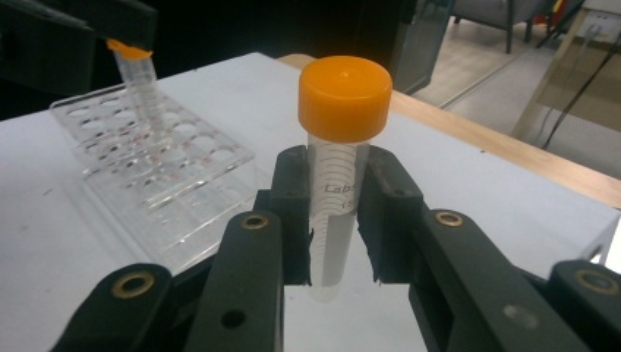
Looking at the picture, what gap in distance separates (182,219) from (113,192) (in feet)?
0.280

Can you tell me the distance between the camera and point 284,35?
1395 mm

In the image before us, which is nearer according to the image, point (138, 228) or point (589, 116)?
point (138, 228)

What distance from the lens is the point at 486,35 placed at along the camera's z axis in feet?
10.743

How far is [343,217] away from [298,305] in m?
0.147

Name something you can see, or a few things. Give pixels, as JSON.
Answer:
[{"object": "clear tube", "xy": [333, 213]}]

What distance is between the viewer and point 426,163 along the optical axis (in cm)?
34.3

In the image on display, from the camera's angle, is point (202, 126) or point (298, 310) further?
point (202, 126)

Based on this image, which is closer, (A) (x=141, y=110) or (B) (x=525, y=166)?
(A) (x=141, y=110)

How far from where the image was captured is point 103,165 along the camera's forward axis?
20.5 centimetres

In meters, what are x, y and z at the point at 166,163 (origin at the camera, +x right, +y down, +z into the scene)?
(-0.095, -0.008, 0.209)

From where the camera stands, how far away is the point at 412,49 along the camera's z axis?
5.167 feet

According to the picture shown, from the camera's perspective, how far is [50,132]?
1.105 feet

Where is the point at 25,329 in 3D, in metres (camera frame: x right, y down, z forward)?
(-0.170, 0.092, 0.190)

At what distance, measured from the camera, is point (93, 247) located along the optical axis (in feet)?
0.774

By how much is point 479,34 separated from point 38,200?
3.910 metres

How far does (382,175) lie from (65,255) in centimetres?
25.2

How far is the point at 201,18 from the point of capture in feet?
3.145
